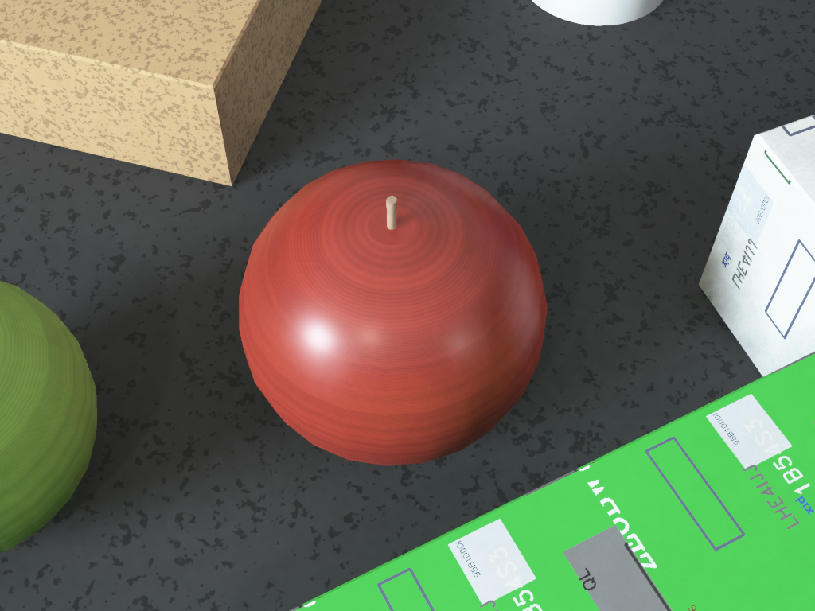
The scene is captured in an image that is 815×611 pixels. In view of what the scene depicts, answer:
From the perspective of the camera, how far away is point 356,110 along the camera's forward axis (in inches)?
16.33

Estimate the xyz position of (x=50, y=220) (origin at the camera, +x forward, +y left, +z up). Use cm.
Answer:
(38.6, 11.9, 2.8)

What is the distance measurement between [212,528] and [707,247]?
18.3 cm

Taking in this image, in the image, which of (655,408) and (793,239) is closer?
(793,239)

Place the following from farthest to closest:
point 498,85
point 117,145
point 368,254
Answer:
1. point 498,85
2. point 117,145
3. point 368,254

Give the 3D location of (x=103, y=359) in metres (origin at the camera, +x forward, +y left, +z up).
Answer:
(0.356, 0.094, -0.017)

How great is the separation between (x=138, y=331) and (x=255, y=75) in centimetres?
9.6

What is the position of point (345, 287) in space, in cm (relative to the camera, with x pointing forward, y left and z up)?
(28.1, 1.5, 0.4)

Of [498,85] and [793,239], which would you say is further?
[498,85]

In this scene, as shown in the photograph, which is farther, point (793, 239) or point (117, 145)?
point (117, 145)

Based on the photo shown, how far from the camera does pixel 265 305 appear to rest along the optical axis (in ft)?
0.961

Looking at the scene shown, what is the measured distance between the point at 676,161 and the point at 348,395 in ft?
0.575

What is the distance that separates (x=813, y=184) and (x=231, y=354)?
0.578 feet

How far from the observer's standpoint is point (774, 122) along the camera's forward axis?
0.412 meters

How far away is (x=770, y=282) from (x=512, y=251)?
0.275ft

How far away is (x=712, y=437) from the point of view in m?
0.268

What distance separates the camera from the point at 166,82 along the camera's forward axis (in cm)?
35.9

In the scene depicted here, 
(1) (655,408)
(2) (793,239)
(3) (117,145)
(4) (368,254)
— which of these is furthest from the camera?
(3) (117,145)

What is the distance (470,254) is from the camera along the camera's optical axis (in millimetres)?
288

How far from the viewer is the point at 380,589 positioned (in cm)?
24.8

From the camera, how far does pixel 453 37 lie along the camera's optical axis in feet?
1.429

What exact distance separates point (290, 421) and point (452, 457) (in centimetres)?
5.7

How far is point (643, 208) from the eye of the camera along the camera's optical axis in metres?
0.390
